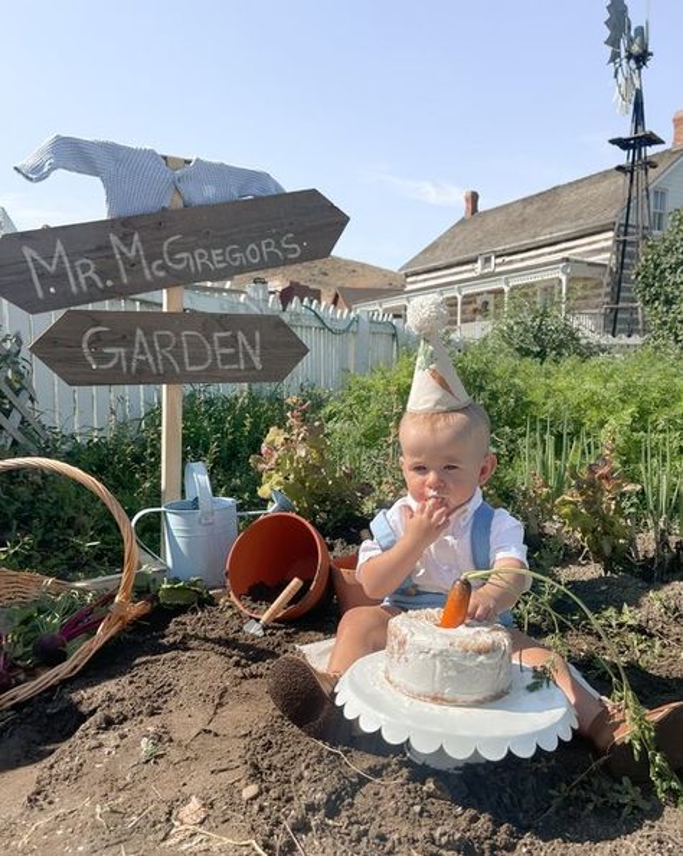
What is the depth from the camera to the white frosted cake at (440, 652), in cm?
135.8
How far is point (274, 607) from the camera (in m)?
2.31
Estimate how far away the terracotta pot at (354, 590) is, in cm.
238.1
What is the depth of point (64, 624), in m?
2.29
